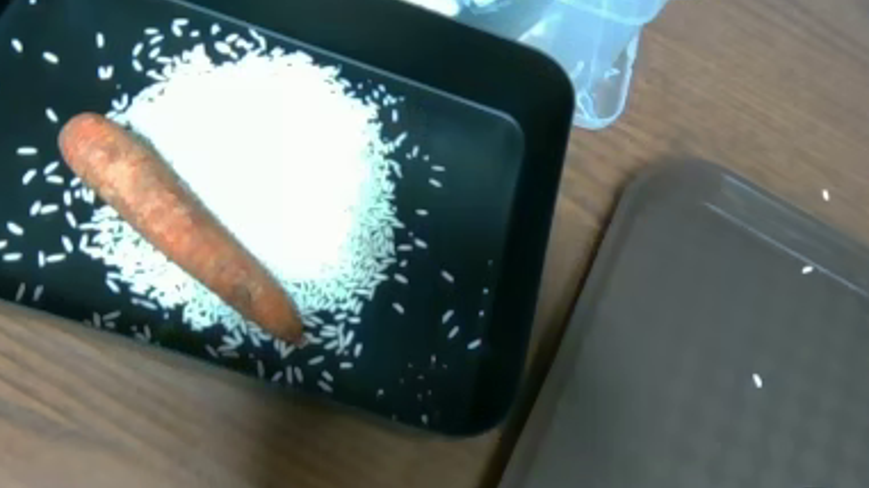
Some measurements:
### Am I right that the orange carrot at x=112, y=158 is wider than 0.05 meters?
No.

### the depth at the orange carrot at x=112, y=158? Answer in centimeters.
Roughly 29 centimeters.

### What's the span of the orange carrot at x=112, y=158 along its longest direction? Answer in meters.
Roughly 0.13 meters.

